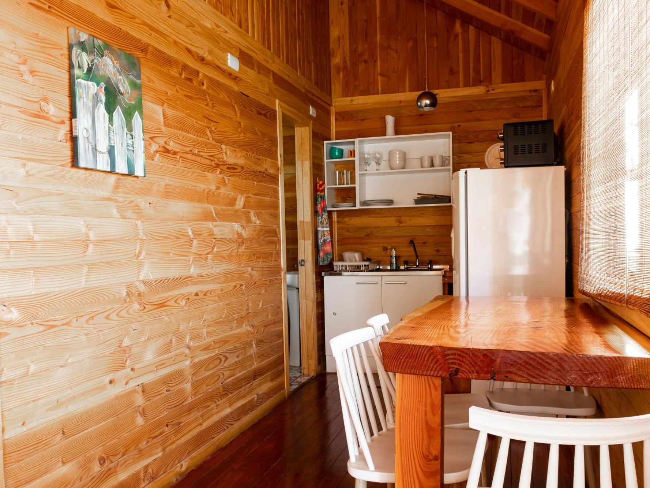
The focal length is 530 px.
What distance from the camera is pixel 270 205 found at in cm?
378

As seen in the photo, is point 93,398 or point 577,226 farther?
point 577,226

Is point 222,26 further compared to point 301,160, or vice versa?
point 301,160

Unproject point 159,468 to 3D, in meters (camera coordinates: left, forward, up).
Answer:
(0.78, 2.53, -1.06)

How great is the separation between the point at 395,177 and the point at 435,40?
1.37 m

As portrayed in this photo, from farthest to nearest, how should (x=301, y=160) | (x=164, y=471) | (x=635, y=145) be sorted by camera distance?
(x=301, y=160)
(x=164, y=471)
(x=635, y=145)

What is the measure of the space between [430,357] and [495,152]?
2.93 m

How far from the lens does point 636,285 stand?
1.52 m

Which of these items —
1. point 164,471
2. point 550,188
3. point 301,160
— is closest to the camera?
point 164,471

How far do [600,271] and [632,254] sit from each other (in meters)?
0.47

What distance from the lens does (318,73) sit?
16.2 ft

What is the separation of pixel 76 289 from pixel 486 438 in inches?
64.3

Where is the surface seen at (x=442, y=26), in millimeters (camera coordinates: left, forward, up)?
(-1124, 5064, 2078)

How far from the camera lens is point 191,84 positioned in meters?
2.86

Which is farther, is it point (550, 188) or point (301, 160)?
point (301, 160)

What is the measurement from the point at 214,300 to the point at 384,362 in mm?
1802

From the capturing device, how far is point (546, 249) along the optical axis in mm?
3128

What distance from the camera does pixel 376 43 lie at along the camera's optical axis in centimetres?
525

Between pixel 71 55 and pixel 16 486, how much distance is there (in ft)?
5.13

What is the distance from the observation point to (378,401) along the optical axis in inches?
76.8

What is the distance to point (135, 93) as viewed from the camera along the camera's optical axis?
7.90ft

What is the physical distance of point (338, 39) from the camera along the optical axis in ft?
17.6

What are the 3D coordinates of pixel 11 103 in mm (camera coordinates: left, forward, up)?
(1061, 1825, 476)
